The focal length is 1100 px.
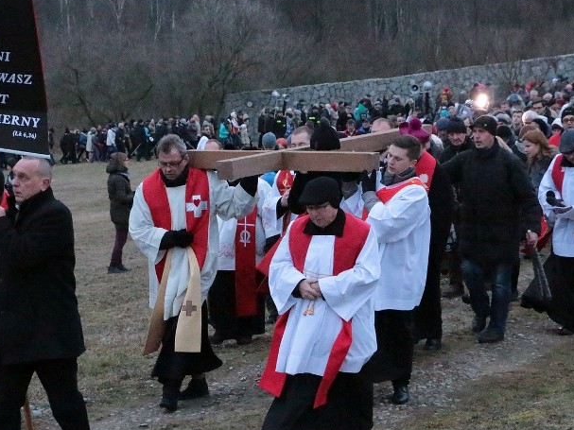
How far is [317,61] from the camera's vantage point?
175 ft

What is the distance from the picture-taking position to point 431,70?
5148cm

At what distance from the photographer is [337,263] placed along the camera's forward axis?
21.6ft

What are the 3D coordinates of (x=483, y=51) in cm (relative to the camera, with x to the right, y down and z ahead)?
(857, -713, 4798)

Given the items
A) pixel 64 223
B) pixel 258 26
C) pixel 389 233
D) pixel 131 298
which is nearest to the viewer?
pixel 64 223

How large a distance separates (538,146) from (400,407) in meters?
4.83

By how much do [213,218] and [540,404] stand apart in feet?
8.88

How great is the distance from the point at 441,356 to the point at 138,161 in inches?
1278

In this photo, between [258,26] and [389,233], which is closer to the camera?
[389,233]

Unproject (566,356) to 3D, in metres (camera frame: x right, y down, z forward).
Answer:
(2.32, 1.18, 9.13)

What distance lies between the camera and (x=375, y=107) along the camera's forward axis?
38553 millimetres

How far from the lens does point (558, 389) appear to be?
7.99m

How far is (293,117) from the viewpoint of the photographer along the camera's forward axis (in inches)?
1490

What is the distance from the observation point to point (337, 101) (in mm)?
49333

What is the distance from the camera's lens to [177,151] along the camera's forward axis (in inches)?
317

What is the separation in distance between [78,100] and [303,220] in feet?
144

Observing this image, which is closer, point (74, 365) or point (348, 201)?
point (74, 365)

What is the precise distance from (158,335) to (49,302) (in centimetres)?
204

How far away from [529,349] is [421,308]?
1047mm

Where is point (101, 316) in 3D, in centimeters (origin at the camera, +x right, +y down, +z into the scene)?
(-205, 112, 1206)

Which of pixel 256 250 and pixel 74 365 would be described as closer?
pixel 74 365

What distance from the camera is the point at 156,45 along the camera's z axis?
5195cm

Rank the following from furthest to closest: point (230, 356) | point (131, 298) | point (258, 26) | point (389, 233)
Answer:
point (258, 26) > point (131, 298) > point (230, 356) > point (389, 233)
